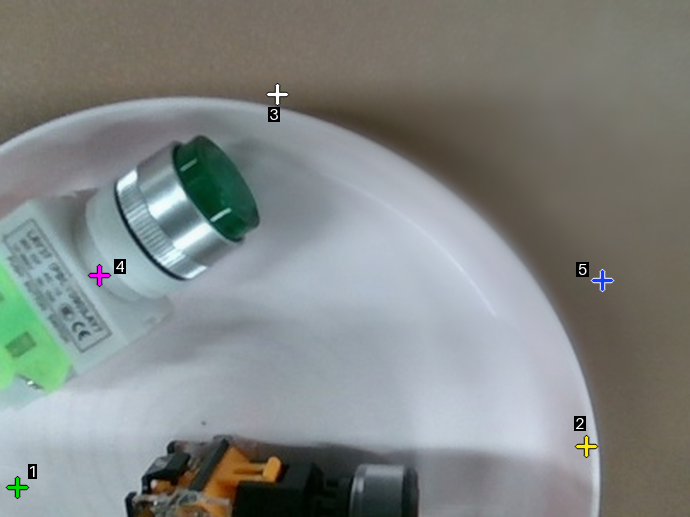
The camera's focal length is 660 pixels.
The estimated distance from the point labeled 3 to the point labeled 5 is 8.8 centimeters.
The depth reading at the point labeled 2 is 14.7 centimeters.
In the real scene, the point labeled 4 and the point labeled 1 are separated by 8.4 centimeters, point to point.
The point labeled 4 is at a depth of 13.9 centimeters.
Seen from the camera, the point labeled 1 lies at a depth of 17.9 centimeters.
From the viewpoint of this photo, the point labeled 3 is 15.7 centimeters away.
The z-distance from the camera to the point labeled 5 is 15.9 centimeters.
